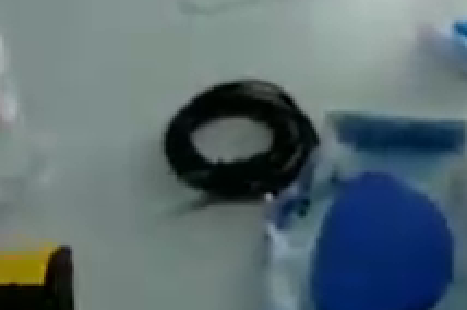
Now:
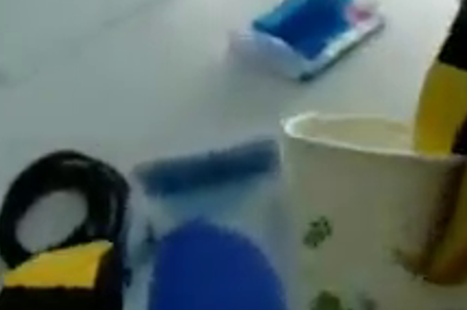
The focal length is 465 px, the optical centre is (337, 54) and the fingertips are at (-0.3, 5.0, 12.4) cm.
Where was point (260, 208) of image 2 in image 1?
[443, 180]
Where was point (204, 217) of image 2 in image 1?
[389, 173]
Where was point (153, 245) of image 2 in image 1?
[336, 185]
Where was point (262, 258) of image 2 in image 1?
[441, 221]
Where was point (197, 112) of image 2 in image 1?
[383, 88]
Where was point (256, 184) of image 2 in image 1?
[441, 159]
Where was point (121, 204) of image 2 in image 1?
[307, 144]
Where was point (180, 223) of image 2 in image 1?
[364, 173]
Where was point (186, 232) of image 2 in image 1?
[369, 182]
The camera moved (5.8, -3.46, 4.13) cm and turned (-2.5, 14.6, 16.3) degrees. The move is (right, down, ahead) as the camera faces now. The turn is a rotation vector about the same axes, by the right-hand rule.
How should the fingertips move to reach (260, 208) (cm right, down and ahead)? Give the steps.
In image 1: (443, 180)
Lens distortion: too large to triangulate
Depth by eye ≈ 26.7 cm
Right of the camera ≈ -4.6 cm
Down from the camera ≈ 9.3 cm
From the fingertips = (right, down, depth) - fingertips = (-4.6, 9.3, 26.7) - (-0.3, 5.0, 12.4) = (-4.3, 4.3, 14.3) cm
Between the fingers? no
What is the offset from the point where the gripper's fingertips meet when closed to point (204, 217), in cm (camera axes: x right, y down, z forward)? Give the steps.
In image 1: (389, 173)
Lens distortion: too large to triangulate
Depth by eye ≈ 26.3 cm
Right of the camera ≈ -8.1 cm
Down from the camera ≈ 9.9 cm
From the fingertips = (right, down, depth) - fingertips = (-8.1, 9.9, 26.3) - (-0.3, 5.0, 12.4) = (-7.8, 4.9, 13.9) cm
Between the fingers? no
